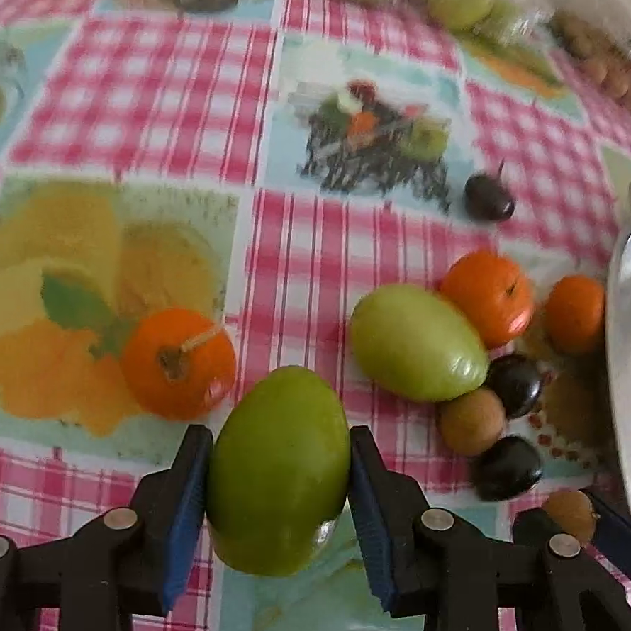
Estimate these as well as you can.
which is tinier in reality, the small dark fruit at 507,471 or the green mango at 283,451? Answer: small dark fruit
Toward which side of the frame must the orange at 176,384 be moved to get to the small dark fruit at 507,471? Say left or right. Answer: right
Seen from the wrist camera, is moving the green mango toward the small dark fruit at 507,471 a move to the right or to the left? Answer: right
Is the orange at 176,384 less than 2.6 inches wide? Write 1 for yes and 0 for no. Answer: 1
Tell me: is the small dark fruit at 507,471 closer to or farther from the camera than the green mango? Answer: farther
